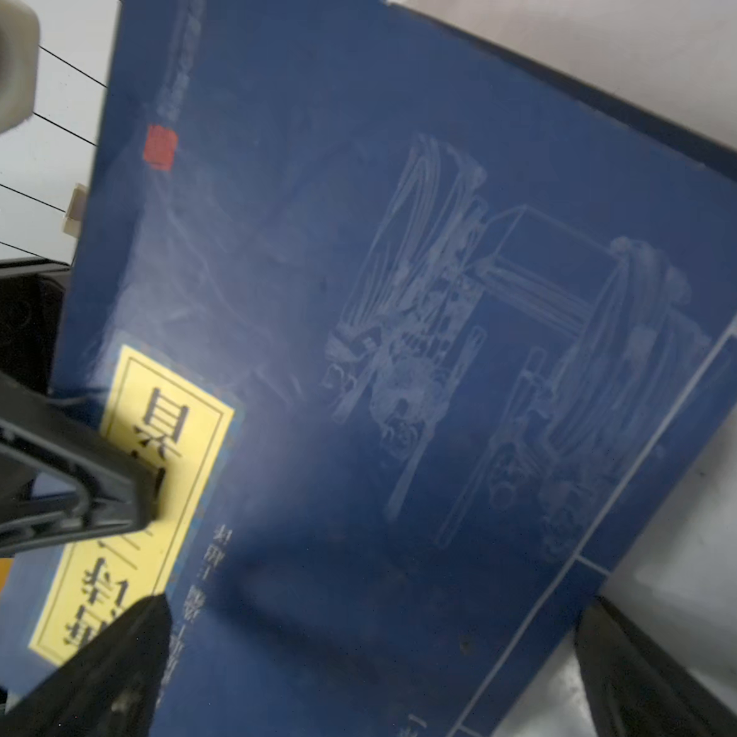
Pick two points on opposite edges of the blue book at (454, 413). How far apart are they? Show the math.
Real span ≈ 13.7 cm
Endpoints: (60, 337), (693, 459)
Apparent span = √((693 − 60)² + (459 − 337)²) = 645 px
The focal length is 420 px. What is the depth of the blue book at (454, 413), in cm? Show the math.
Depth = focal length × real span ÷ apparent span = 420 × 13.7 ÷ 645 = 8.9 cm
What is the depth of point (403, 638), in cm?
10.0
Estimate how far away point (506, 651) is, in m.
0.095
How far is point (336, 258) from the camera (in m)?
0.086
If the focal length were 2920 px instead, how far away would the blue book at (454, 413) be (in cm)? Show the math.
Depth = focal length × real span ÷ apparent span = 2920 × 13.7 ÷ 645 = 62.0 cm
